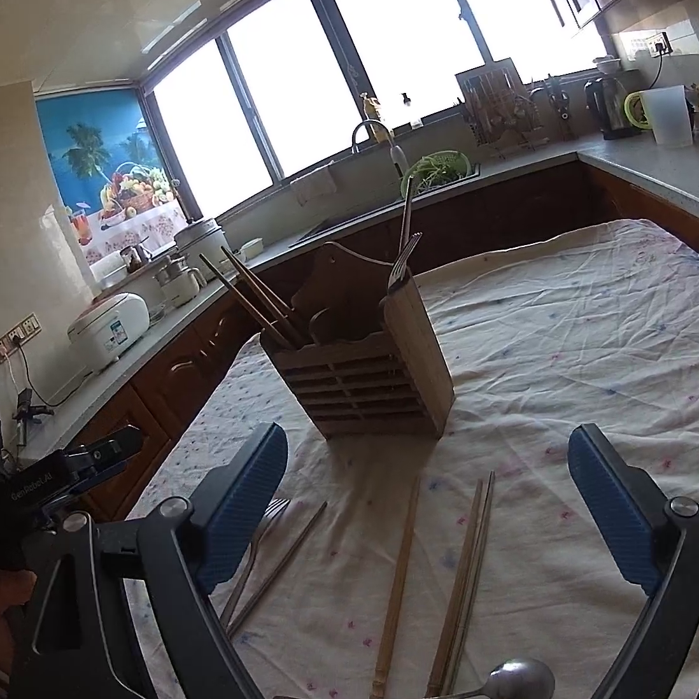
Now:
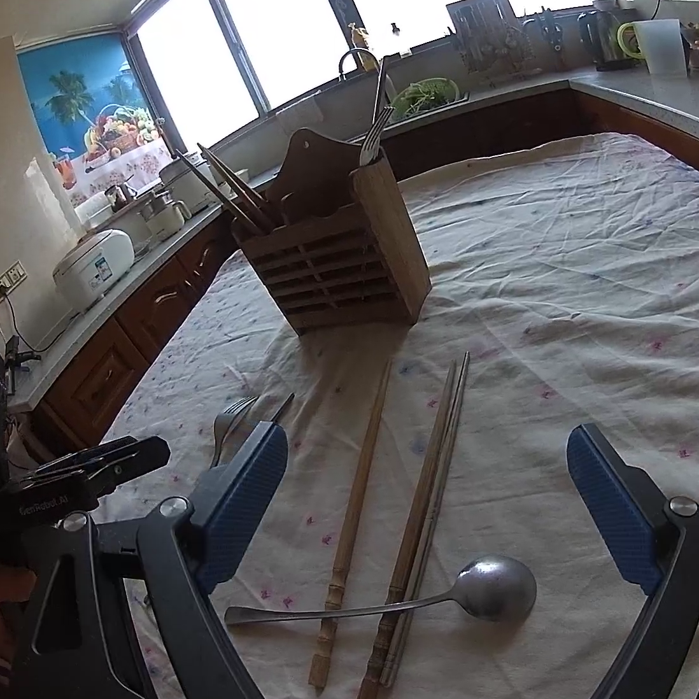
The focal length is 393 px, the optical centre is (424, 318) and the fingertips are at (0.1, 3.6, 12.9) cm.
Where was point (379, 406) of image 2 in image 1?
[411, 521]
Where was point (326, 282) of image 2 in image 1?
[354, 398]
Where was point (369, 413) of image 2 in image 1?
[402, 528]
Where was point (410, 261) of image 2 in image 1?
[436, 380]
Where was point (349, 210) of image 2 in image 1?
[378, 337]
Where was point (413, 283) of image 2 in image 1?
[439, 400]
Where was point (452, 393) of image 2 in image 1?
[480, 511]
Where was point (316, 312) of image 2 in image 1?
[344, 421]
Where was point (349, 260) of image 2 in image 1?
[378, 380]
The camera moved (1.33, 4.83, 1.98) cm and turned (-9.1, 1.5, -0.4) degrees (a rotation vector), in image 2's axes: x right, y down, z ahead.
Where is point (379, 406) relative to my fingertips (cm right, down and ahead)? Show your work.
Same point in image 1: (411, 521)
Lens distortion: too large to triangulate
Depth by eye ≈ 27.2 cm
Right of the camera = (x - centre x) * depth / focal length = (379 - 424) * 27.2 / 393 = -3.1 cm
Down from the camera = (y - centre y) * depth / focal length = (406 - 318) * 27.2 / 393 = 6.1 cm
From the fingertips = (right, down, depth) - fingertips = (-3.1, 6.1, 27.2) - (0.1, 3.6, 12.9) = (-3.2, 2.5, 14.3) cm
Would the fingertips close on that exact spot? no
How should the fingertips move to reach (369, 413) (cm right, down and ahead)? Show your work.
Same point in image 1: (402, 528)
Lens distortion: too large to triangulate
Depth by eye ≈ 27.1 cm
Right of the camera ≈ -3.9 cm
Down from the camera ≈ 6.7 cm
From the fingertips = (right, down, depth) - fingertips = (-3.9, 6.7, 27.1) - (0.1, 3.6, 12.9) = (-4.0, 3.1, 14.2) cm
Would the fingertips close on that exact spot? no
